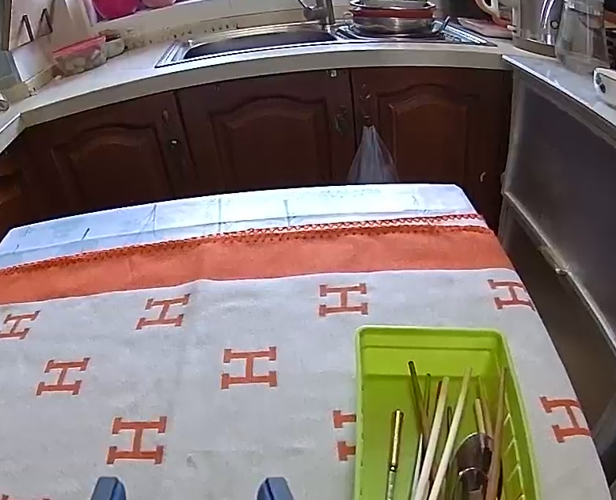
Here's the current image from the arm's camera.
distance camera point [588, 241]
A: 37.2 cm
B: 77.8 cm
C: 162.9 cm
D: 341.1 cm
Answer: B
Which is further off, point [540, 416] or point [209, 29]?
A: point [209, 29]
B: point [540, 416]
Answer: A
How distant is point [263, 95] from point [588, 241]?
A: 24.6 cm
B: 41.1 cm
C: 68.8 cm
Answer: C
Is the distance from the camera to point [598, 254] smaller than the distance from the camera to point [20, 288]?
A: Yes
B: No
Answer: B
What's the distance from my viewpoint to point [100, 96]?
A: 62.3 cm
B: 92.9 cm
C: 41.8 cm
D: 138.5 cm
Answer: B
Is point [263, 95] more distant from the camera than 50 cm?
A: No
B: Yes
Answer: B
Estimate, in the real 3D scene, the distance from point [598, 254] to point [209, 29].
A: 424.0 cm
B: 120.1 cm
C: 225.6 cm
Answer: B
